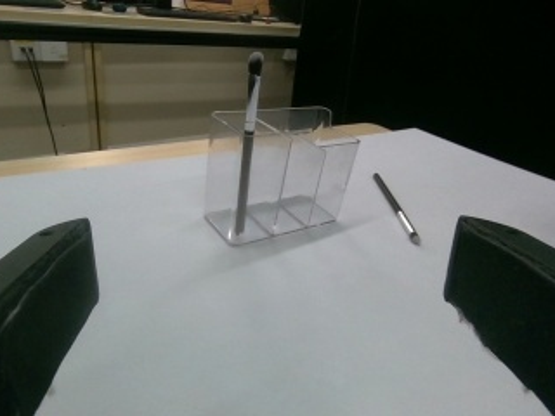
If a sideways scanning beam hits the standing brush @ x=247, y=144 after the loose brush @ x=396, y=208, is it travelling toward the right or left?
left
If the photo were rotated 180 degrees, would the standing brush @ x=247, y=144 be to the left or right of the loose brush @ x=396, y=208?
right
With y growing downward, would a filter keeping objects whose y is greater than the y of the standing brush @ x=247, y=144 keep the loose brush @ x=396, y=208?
yes
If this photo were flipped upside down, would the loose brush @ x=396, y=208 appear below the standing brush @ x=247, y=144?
no
